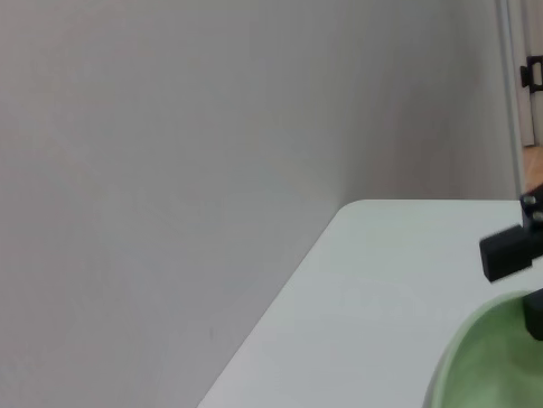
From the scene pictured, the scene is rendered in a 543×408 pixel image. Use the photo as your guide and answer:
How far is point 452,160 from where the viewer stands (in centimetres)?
144.4

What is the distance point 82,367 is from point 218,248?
20.0cm

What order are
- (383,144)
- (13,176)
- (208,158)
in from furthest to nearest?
(383,144)
(208,158)
(13,176)

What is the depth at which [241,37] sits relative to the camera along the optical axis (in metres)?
0.70

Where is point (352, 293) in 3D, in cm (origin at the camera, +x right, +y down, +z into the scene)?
(8.7, 9.6, 74.0)

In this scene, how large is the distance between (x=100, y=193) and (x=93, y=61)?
0.332 ft

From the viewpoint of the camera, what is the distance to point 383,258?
787 mm

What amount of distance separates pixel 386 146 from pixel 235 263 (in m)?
0.49

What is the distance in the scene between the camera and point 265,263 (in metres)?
0.75

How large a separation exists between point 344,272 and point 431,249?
10.1cm

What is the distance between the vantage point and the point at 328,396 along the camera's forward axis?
61.8 cm

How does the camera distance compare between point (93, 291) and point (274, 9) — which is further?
point (274, 9)

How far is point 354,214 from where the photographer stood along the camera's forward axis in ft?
2.93

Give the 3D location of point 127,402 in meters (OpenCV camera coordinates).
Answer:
(-0.116, 0.160, 0.554)

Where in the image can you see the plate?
(527, 397)

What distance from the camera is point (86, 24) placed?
0.51 meters

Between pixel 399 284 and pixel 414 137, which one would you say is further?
pixel 414 137

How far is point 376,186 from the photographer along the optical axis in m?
1.06
